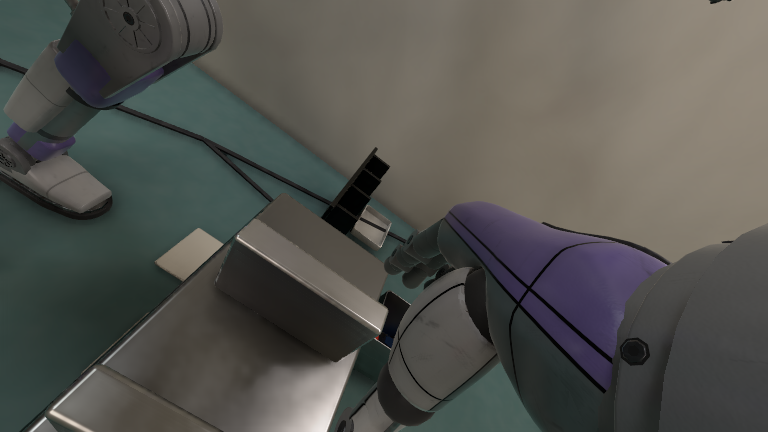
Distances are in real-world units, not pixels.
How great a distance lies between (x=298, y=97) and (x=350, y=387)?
0.79 metres

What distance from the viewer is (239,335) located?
0.27 metres

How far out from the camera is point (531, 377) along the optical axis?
6.1 centimetres

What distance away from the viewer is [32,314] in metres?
0.43

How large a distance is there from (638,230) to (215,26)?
3.528ft

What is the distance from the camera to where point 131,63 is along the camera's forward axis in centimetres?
31.4

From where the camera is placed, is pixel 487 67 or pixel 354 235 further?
pixel 354 235

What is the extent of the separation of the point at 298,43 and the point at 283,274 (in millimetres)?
799

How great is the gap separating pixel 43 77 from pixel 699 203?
4.223ft

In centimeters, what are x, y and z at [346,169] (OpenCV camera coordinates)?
(-12.6, -15.6, 101.1)

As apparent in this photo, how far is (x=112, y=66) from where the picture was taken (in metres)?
0.32

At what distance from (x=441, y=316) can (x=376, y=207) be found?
94.2cm

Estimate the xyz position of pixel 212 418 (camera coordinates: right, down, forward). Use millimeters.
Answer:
(-127, 150, 222)

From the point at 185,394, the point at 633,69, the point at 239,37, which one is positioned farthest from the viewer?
the point at 239,37

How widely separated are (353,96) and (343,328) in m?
0.75

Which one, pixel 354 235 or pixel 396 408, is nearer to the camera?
pixel 396 408

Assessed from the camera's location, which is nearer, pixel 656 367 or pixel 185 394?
pixel 656 367

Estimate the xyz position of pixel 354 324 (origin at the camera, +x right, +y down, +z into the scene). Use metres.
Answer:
(-0.024, 0.089, 0.246)

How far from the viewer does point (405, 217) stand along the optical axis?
105.5 cm

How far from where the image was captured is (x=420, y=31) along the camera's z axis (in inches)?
28.64

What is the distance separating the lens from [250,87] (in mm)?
938

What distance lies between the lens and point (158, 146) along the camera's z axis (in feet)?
2.32

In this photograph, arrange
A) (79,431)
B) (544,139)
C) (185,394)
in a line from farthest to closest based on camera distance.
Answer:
1. (544,139)
2. (185,394)
3. (79,431)
